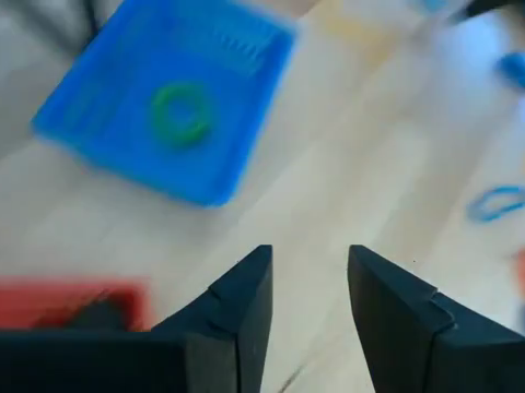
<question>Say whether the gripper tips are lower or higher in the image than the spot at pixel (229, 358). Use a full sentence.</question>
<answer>In the image, the gripper tips appear higher than the spot at pixel (229, 358).</answer>
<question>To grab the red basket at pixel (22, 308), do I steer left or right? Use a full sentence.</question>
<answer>To bring the tool in line with the red basket at pixel (22, 308), nudge it left.</answer>
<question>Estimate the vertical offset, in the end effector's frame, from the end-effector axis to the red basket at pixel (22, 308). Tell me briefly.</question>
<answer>Move the gripper 59 mm down.</answer>
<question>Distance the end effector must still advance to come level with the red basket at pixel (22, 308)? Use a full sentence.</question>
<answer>In the gripper's forward direction, the gap from the tips to the red basket at pixel (22, 308) measures 54 mm.</answer>
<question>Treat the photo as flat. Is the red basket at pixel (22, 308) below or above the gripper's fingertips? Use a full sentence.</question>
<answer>The red basket at pixel (22, 308) appears below the gripper's fingertips in the photo.</answer>
